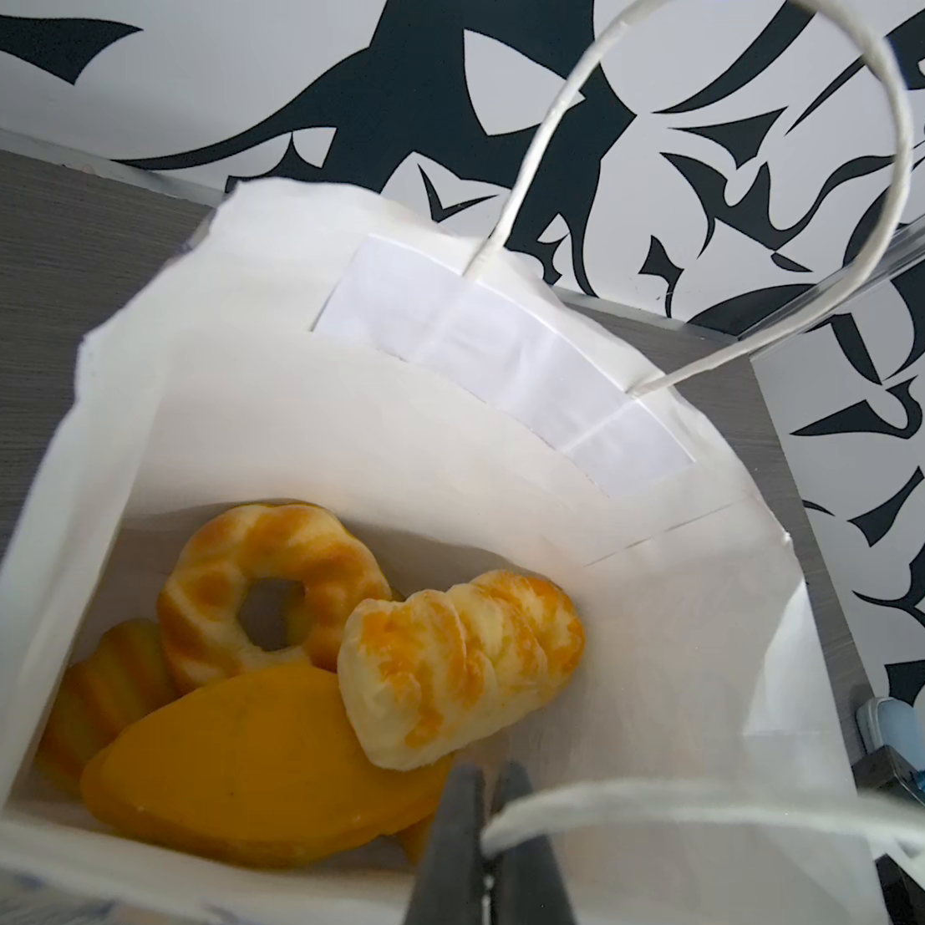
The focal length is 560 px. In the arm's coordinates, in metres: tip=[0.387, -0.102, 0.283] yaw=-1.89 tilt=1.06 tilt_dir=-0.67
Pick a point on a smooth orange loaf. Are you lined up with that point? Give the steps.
Smooth orange loaf: pixel (249, 774)
Going straight down, the gripper lands at: (268, 805)
Offset right in the picture ≈ -0.007 m
Offset up in the picture ≈ 0.009 m
Picture right, in the arm's axes = (cos(yaw), sin(yaw)) = (cos(-1.89), sin(-1.89)) = (-0.314, -0.949)
Picture up, in the arm's axes = (-sin(yaw), cos(yaw)) = (0.949, -0.314)
Move = offset right * picture right + offset up * picture up = -0.007 * (-0.314, -0.949) + 0.009 * (0.949, -0.314) = (0.011, 0.004) m
Goal = tip + move = (0.387, -0.102) + (0.011, 0.004) = (0.398, -0.098) m
Distance to move = sqrt(0.011^2 + 0.004^2) = 0.012 m
Lined up (within 0.02 m)? 0.012 < 0.02, so yes
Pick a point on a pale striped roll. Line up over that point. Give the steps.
Pale striped roll: pixel (456, 668)
Going straight down, the gripper lands at: (268, 805)
Offset right in the picture ≈ 0.054 m
Offset up in the picture ≈ 0.042 m
Picture right, in the arm's axes = (cos(yaw), sin(yaw)) = (cos(-1.89), sin(-1.89)) = (-0.314, -0.949)
Picture up, in the arm's axes = (-sin(yaw), cos(yaw)) = (0.949, -0.314)
Move = offset right * picture right + offset up * picture up = 0.054 * (-0.314, -0.949) + 0.042 * (0.949, -0.314) = (0.023, -0.064) m
Goal = tip + move = (0.387, -0.102) + (0.023, -0.064) = (0.410, -0.166) m
Distance to move = sqrt(0.023^2 + (-0.064)^2) = 0.068 m
Lined up before the move (within 0.02 m)? 0.068 >= 0.02, so no
